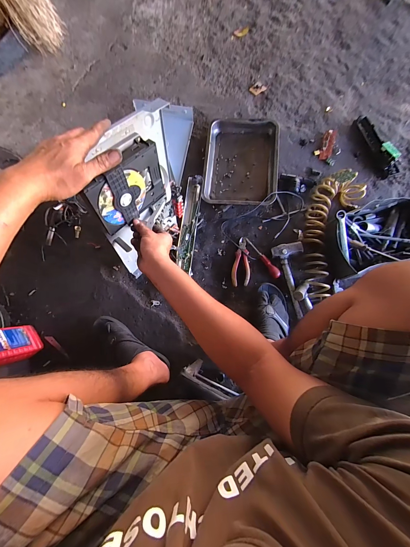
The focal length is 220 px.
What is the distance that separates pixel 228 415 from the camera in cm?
40.2

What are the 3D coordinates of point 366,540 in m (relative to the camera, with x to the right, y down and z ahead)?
(0.105, 0.174, 0.143)

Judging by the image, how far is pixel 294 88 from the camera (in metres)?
0.897

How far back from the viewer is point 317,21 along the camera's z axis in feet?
3.117

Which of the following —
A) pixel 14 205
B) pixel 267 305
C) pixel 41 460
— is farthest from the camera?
pixel 267 305

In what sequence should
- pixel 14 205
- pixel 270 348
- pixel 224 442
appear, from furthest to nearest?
1. pixel 270 348
2. pixel 224 442
3. pixel 14 205

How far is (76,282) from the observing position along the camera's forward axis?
0.760 m

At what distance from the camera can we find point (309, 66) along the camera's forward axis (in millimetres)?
913

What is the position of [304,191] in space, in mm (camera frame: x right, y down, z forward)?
(365, -299, 799)

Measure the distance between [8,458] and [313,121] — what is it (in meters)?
1.196

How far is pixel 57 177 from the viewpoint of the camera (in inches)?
11.83

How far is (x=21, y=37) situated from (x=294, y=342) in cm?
144.2

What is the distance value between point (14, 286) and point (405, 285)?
1.039 metres

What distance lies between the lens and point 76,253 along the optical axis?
2.504 ft

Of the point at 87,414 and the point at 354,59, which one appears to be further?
the point at 354,59

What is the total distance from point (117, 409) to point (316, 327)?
33.1cm

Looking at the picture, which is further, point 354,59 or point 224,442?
point 354,59

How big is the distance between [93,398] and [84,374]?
0.042 meters

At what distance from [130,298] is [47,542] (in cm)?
56.8

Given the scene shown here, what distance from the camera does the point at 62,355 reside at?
2.392 ft

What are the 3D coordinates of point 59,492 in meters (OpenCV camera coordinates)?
(-0.151, 0.227, 0.226)

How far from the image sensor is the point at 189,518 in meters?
0.212

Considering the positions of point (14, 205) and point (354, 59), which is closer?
point (14, 205)
